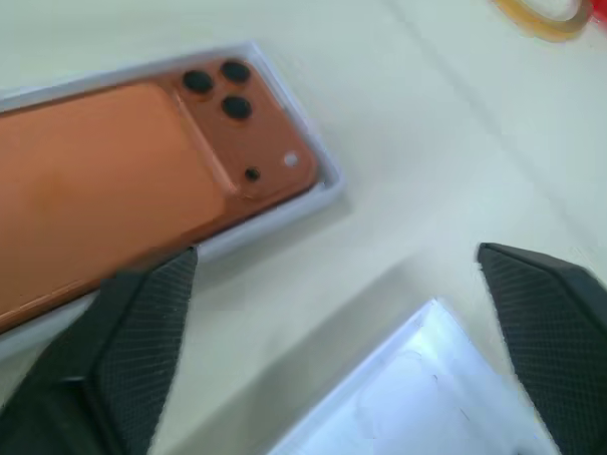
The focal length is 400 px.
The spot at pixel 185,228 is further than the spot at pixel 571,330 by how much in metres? 0.092 meters.
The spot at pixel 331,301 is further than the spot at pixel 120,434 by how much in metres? 0.121 meters.
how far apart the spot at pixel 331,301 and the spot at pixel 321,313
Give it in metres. 0.008 meters.
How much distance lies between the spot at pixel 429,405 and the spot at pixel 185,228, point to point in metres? 0.131 meters.
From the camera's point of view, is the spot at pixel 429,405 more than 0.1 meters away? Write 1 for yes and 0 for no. 1
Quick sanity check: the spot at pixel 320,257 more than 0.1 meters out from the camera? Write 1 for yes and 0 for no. 1
